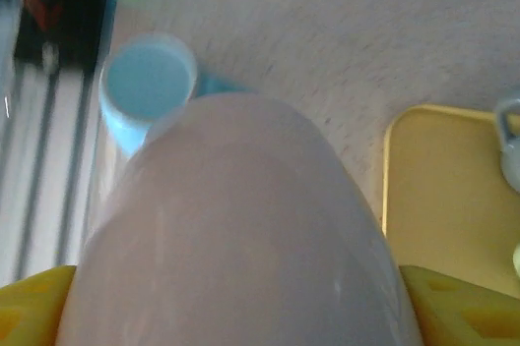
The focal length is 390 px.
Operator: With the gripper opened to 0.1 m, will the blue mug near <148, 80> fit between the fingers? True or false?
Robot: true
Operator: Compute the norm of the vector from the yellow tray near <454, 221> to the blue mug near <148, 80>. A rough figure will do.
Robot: about 26 cm
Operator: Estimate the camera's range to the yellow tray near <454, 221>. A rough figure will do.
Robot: about 30 cm
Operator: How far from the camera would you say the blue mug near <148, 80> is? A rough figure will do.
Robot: about 22 cm
